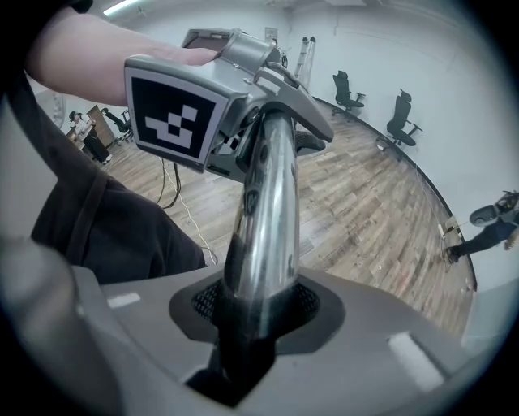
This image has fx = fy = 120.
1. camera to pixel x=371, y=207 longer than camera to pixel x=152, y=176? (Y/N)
N
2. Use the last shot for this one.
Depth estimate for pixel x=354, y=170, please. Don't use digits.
one hundred twenty-three centimetres
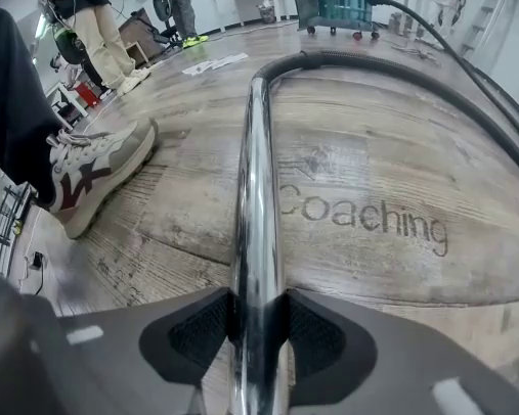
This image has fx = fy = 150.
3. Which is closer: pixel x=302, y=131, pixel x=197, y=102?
pixel x=302, y=131
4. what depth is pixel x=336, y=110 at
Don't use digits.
twenty-one centimetres
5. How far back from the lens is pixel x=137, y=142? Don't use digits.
twenty-one centimetres
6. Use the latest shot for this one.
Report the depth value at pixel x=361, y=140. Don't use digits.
seventeen centimetres
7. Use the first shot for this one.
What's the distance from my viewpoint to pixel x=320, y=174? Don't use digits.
one hundred eighteen centimetres
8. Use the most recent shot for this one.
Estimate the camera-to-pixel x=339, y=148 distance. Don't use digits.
seventeen centimetres
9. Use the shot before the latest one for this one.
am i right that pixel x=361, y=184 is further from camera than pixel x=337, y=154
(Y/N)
N
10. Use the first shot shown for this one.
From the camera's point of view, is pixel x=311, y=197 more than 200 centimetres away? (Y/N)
N
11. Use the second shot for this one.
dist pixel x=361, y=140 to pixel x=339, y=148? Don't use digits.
four centimetres
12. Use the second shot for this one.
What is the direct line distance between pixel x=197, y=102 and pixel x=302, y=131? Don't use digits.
twenty-seven centimetres
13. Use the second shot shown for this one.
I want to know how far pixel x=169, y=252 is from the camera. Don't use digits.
sixteen centimetres
